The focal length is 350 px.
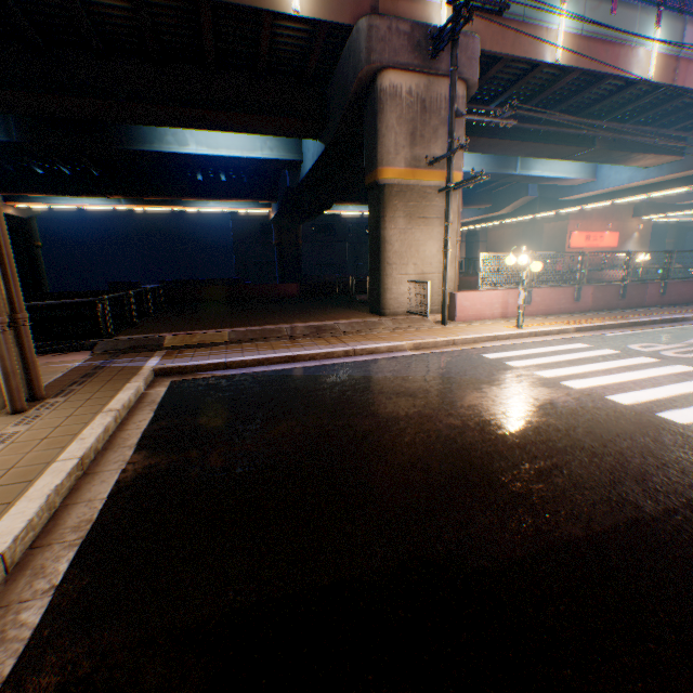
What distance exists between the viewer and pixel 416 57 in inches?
428

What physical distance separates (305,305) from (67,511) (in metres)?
14.0

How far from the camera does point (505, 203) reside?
34.4 metres

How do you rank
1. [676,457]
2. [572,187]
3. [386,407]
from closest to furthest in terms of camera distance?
[676,457] < [386,407] < [572,187]

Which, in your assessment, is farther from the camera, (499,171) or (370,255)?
(499,171)

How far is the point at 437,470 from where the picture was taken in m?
3.73

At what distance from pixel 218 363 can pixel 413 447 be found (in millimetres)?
5028

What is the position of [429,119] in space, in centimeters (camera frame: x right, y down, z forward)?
(275, -752, 1149)

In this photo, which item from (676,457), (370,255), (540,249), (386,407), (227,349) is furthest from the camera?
(540,249)

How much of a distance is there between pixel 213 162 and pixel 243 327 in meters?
13.5

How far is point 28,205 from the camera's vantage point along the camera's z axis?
2972 centimetres

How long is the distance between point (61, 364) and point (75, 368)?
736 mm

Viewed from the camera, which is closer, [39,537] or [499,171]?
[39,537]

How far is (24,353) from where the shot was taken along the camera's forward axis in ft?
17.5

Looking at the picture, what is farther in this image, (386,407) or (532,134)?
(532,134)

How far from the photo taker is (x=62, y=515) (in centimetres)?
315

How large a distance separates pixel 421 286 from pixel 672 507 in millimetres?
10307

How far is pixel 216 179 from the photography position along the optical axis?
2816 cm

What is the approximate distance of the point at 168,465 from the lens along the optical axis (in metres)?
3.97

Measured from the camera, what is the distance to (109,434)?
4.61 meters

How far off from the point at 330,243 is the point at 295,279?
572 inches

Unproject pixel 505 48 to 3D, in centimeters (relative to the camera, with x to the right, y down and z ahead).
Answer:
(575, -1082, 1256)

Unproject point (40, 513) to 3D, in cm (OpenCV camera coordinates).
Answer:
(-262, 144, 297)
